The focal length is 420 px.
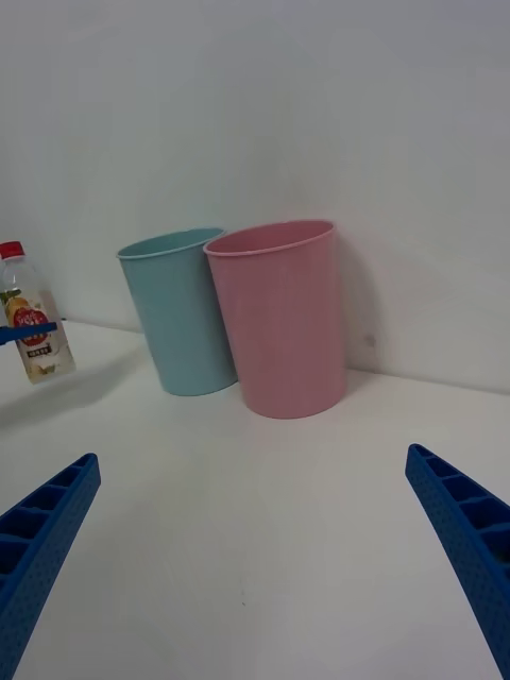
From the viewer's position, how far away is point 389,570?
0.325 metres

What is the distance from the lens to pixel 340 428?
50.2cm

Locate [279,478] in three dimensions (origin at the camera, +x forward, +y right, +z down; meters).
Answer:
(0.442, 0.031, 0.143)

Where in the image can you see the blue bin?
(180, 307)

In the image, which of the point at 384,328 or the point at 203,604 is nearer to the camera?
the point at 203,604

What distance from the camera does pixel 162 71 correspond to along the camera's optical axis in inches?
23.52

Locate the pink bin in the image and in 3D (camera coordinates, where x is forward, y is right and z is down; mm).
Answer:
(278, 312), at (473, 32, -34)

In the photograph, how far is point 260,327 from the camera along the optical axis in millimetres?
488

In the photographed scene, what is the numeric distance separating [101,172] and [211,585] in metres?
0.703

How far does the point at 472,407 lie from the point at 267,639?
0.343m

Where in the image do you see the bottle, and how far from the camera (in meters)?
(32, 321), 0.630 meters

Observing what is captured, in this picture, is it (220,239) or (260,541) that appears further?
(220,239)

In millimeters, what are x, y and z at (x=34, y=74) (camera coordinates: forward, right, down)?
(745, -390, -485)

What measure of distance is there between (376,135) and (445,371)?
302mm

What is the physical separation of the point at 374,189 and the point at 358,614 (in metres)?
0.432

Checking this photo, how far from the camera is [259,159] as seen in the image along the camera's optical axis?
567 millimetres

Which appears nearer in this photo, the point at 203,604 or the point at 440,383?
the point at 203,604

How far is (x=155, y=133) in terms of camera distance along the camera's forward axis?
653 millimetres

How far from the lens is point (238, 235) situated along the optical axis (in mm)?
585

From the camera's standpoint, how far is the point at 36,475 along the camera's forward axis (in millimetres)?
523
